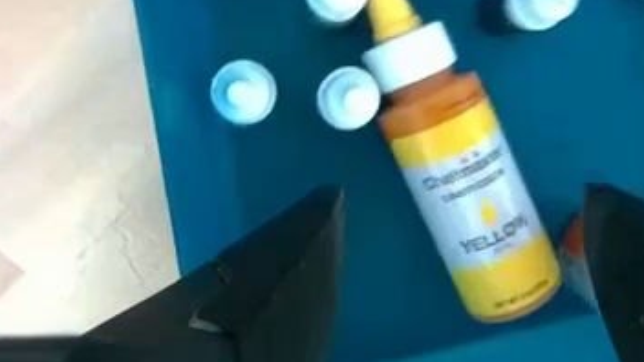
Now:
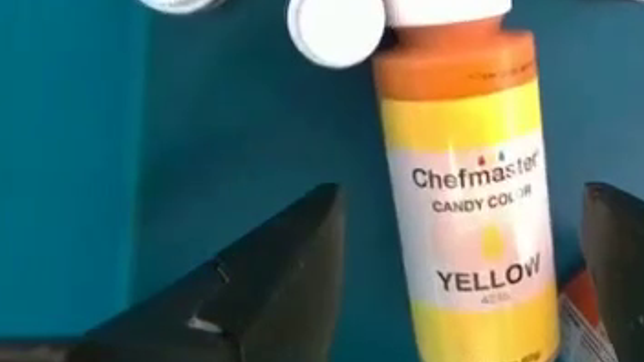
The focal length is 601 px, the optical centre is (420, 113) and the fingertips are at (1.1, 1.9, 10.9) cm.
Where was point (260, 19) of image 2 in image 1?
[297, 112]
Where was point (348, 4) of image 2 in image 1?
[354, 88]
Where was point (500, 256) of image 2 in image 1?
[496, 220]
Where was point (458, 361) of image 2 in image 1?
[490, 301]
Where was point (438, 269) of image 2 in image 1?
[458, 241]
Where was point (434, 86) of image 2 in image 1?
[420, 122]
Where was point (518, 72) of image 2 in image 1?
[472, 97]
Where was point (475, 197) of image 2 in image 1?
[467, 184]
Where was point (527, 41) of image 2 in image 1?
[473, 76]
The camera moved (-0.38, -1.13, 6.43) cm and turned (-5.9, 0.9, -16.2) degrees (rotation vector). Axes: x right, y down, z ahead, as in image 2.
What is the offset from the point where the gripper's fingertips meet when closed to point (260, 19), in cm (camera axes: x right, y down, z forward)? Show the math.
Same point in image 1: (297, 112)
Lens distortion: small
With the camera's turn undone = (297, 112) rotated by (5.9, -0.9, 16.2) degrees = (300, 14)
Disparity in x = 300 - 260 = 40 px
Pixels from centre = 300 - 420 = -120 px
Depth = (focal length · move right - pixels from centre · move ahead) / disparity = (601 · (-0.38) - (-120) · 6.43) / 40 = (-228.38 - (-771.6)) / 40 = 543.22 / 40 = 13.6 cm
Right of the camera = (x - centre x) · depth / focal length = (260 - 420) · 13.6 / 601 = -3.6 cm
Down from the camera = (y - centre y) · depth / focal length = (19 - 113) · 13.6 / 601 = -2.1 cm
Offset = (right, down, depth) - fingertips = (-3.6, -2.1, 13.6) - (1.1, 1.9, 10.9) = (-4.7, -4.0, 2.7) cm
Between the fingers? no
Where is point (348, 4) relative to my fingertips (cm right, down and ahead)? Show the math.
Same point in image 1: (354, 88)
Lens distortion: small
With the camera's turn undone = (354, 88) rotated by (5.9, -0.9, 16.2) degrees = (362, 7)
Disparity in x = 362 - 348 = 14 px
Pixels from centre = 362 - 420 = -58 px
Depth = (focal length · move right - pixels from centre · move ahead) / disparity = (601 · (-0.38) - (-58) · 6.43) / 14 = (-228.38 - (-372.94)) / 14 = 144.56 / 14 = 10.3 cm
Right of the camera = (x - centre x) · depth / focal length = (348 - 420) · 10.3 / 601 = -1.2 cm
Down from the camera = (y - centre y) · depth / focal length = (4 - 113) · 10.3 / 601 = -1.9 cm
Offset = (right, down, depth) - fingertips = (-1.2, -1.9, 10.3) - (1.1, 1.9, 10.9) = (-2.3, -3.8, -0.6) cm
Between the fingers? no
